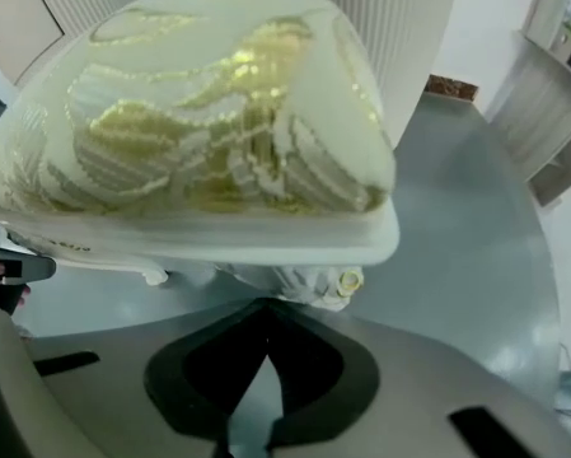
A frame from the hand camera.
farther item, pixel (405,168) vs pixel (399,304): pixel (405,168)
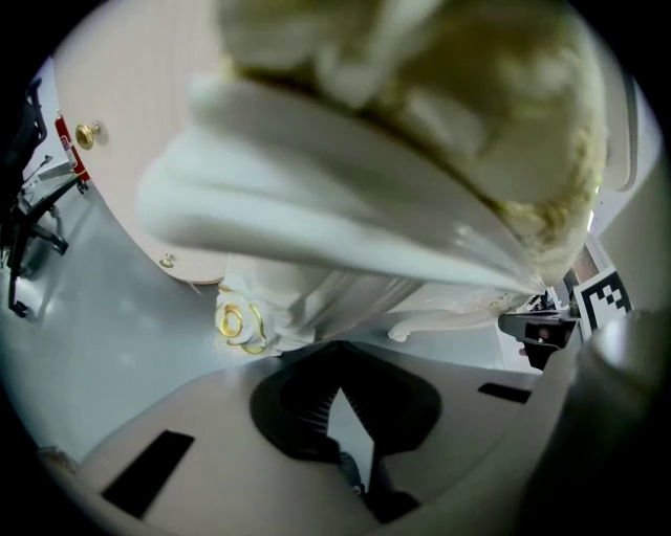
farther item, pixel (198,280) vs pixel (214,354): pixel (198,280)
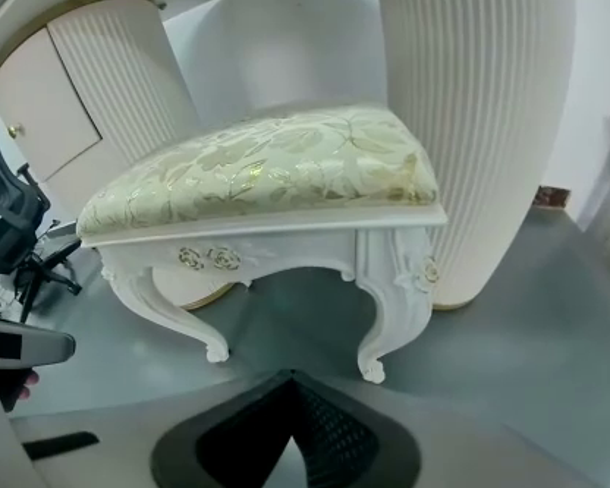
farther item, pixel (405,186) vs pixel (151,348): pixel (151,348)
